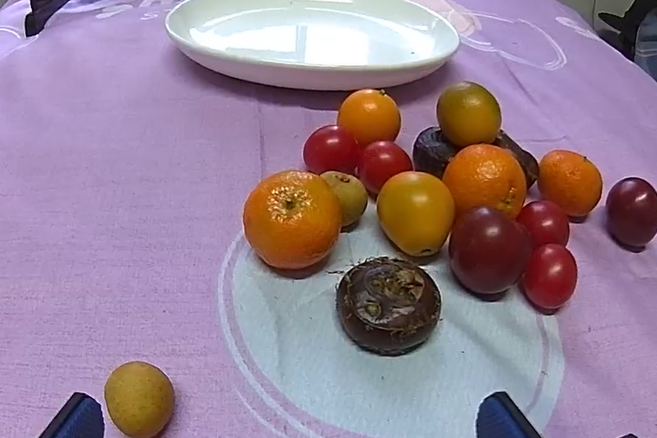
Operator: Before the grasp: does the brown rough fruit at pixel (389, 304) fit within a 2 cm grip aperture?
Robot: nope
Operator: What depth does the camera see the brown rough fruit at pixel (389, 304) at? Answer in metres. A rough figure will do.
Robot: 0.17 m
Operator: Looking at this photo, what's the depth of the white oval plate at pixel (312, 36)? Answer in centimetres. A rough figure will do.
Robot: 38 cm
